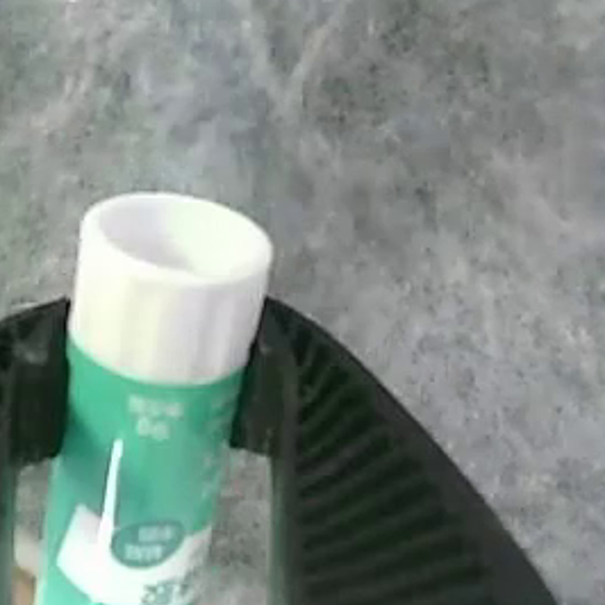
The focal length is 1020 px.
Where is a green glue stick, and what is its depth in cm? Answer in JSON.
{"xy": [144, 510], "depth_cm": 11.8}
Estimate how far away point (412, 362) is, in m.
0.165
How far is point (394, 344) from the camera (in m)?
0.165
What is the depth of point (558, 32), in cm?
15.2
